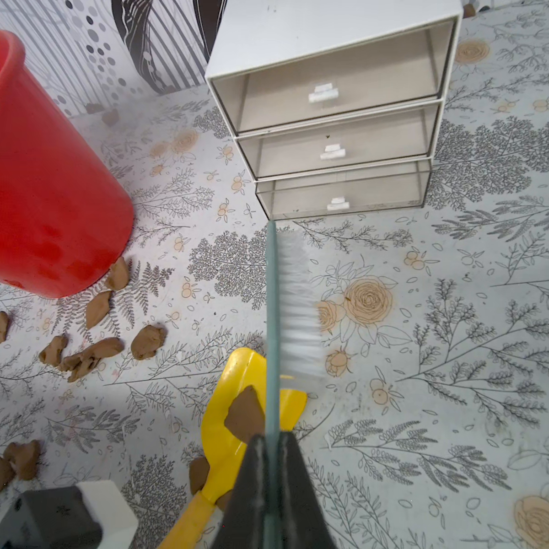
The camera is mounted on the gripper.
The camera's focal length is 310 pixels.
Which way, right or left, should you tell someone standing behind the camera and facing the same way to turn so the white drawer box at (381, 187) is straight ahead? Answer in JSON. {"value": "right"}
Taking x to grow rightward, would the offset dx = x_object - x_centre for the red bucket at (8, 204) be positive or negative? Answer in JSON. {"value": "negative"}
